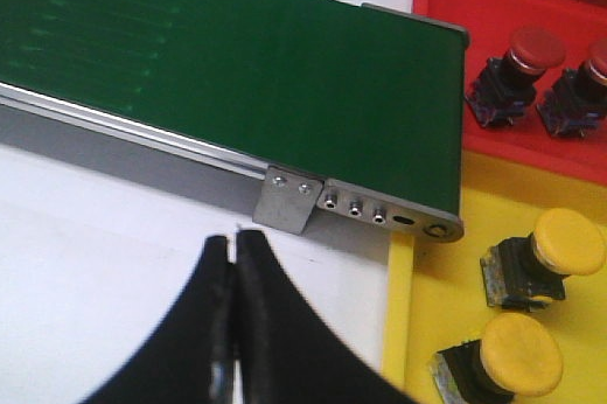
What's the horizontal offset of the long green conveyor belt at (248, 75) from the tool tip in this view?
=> Right 10 millimeters.
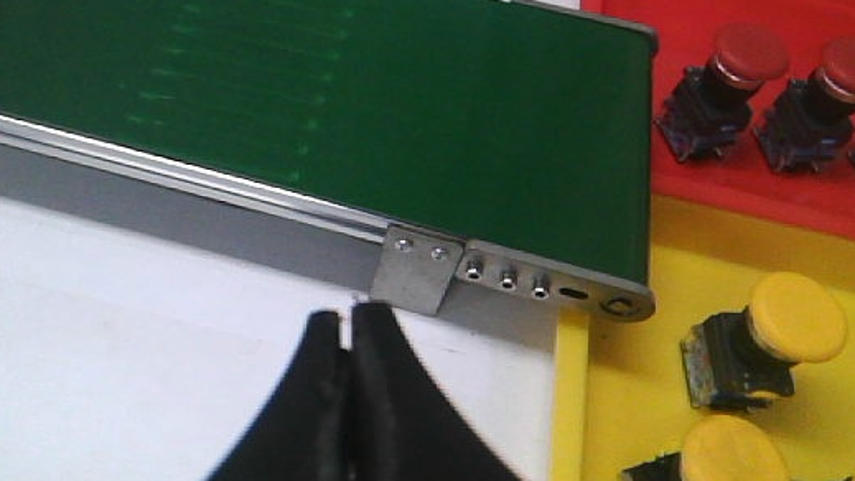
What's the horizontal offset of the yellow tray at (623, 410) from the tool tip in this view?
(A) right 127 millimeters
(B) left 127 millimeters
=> A
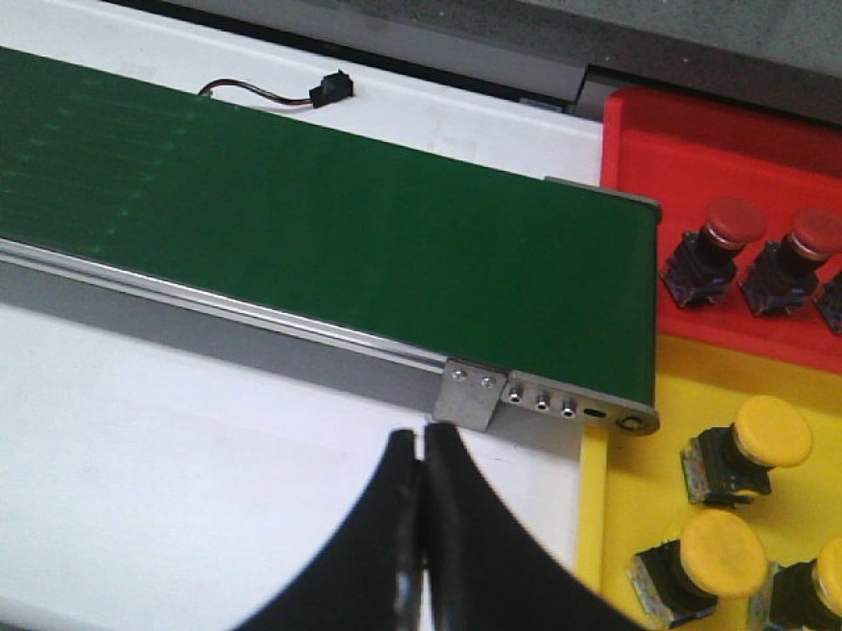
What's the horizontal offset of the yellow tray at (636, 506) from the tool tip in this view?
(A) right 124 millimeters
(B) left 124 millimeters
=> A
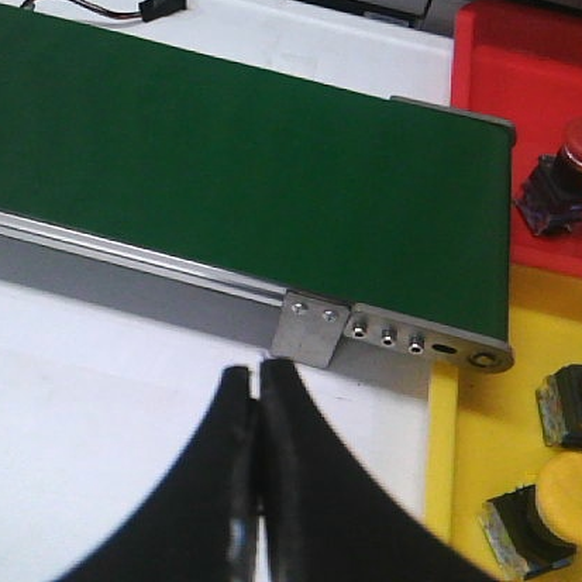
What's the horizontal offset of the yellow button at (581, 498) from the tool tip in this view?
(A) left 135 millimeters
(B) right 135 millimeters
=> B
